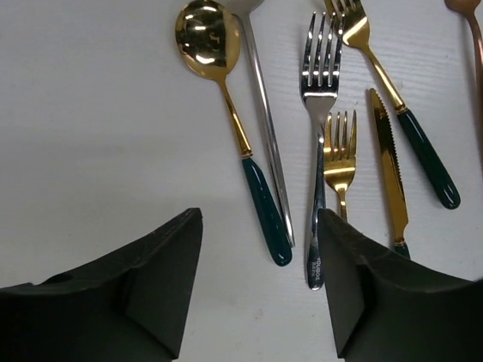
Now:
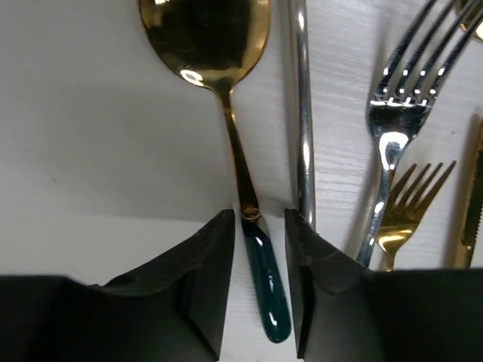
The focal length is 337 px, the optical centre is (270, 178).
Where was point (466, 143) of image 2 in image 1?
[367, 107]
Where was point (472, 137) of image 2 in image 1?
[369, 103]
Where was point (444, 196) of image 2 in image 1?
[366, 146]
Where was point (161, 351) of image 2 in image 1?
on the gripper
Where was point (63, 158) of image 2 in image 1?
[127, 134]
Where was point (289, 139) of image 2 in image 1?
[256, 112]
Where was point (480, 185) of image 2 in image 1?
[387, 135]
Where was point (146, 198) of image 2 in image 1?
[173, 159]
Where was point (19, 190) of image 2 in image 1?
[99, 157]
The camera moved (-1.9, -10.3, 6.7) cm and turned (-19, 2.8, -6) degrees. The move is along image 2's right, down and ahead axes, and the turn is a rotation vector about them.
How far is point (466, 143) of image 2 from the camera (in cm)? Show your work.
Match in image 1: (367, 107)
Lens distortion: small
Without the rotation = (367, 107) rotated by (19, -2.8, 6) degrees = (375, -10)
Shift in y = -10 − 143 = -153 px
Pixels from centre = -10 − 178 = -188 px
Depth = (focal length × move down − pixels from centre × move ahead) / shift = (337 × (-10.3) − (-188) × 6.7) / (-153) = (-3471.1 − (-1259.6)) / (-153) = -2211.5 / (-153) = 14.5 cm
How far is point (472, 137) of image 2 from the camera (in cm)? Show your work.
Match in image 1: (369, 103)
Lens distortion: small
Without the rotation = (369, 103) rotated by (19, -2.8, 6) degrees = (378, -14)
Shift in y = -14 − 137 = -151 px
Pixels from centre = -14 − 178 = -192 px
Depth = (focal length × move down − pixels from centre × move ahead) / shift = (337 × (-10.3) − (-192) × 6.7) / (-151) = (-3471.1 − (-1286.4)) / (-151) = -2184.7 / (-151) = 14.5 cm
